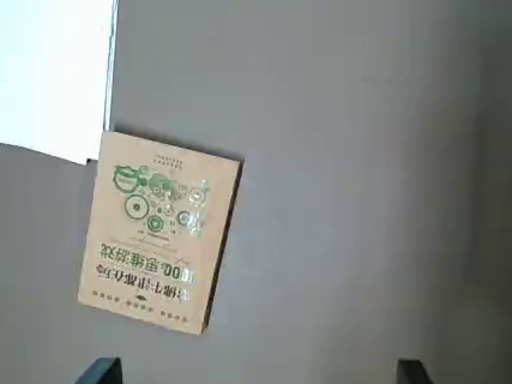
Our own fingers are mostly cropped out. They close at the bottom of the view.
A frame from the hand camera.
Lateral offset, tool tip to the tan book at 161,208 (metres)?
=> left 0.155 metres
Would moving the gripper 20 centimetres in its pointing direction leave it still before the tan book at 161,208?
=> yep
